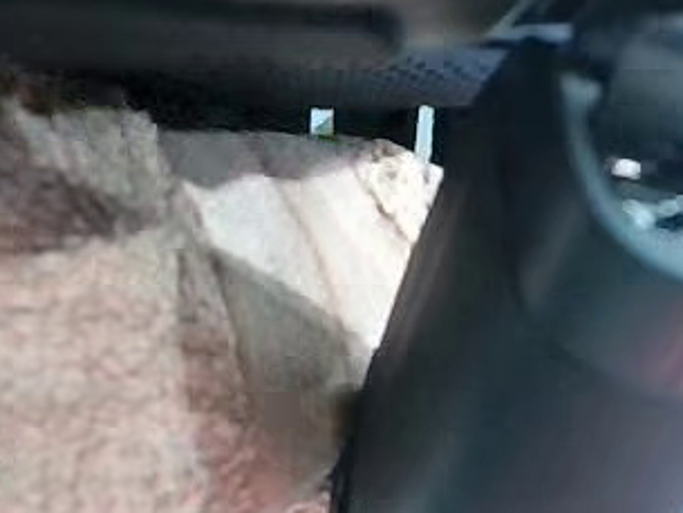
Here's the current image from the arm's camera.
Point (677, 498) is at a depth of 64 mm.
Point (32, 1) is at a depth of 63 mm.
Point (52, 30) is at a depth of 67 mm.
Point (601, 41) is at a depth of 56 mm.
Point (61, 498) is at a depth of 80 mm.
Point (498, 446) is at a depth of 65 mm.
Relative to the camera, point (19, 43) sits at a depth of 70 mm.
The straight-line distance between point (52, 30) and point (61, 498) is 53 mm.
